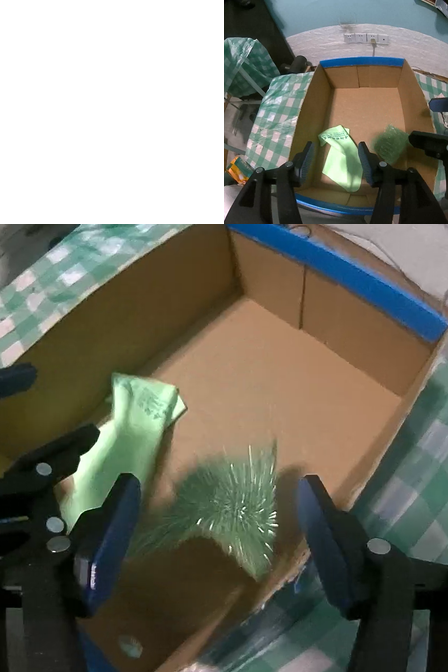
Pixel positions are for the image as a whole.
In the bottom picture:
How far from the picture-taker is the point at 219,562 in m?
0.252

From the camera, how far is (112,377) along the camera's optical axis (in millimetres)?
290

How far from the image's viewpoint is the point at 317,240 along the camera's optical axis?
0.806 meters

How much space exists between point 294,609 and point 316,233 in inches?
38.37

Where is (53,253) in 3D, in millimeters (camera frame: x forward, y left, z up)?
(387, 264, 290)

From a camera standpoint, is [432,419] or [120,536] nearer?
[120,536]

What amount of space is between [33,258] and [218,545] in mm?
1295

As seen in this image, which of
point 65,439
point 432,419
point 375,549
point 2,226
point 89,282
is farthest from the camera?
point 2,226

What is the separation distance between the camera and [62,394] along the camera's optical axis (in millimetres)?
258

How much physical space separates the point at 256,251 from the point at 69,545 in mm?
283

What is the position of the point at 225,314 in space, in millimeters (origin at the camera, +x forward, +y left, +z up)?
(326, -2, 141)

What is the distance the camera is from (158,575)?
25.3cm

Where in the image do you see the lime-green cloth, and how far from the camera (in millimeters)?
(124, 439), 272 millimeters

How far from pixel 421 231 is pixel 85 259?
0.742m

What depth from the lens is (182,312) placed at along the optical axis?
303 mm

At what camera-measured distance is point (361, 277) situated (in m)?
0.197

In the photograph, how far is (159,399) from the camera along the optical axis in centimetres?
28.2

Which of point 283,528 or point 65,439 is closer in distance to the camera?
point 65,439
